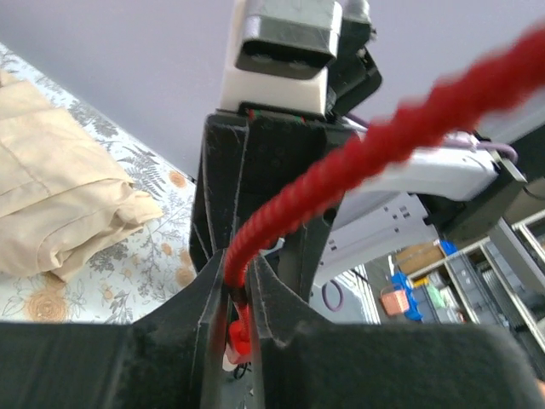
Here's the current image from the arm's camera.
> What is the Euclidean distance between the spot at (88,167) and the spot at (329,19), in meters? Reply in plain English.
The 3D distance between the spot at (88,167) and the spot at (329,19) comes to 0.398 meters.
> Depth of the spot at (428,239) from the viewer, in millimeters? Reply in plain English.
The spot at (428,239) sits 481 millimeters from the camera.
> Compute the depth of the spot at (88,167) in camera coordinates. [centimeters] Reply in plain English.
The spot at (88,167) has a depth from the camera of 45.6 centimeters.
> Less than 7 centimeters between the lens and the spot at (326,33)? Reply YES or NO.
NO.
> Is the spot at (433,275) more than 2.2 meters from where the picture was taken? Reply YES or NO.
YES.
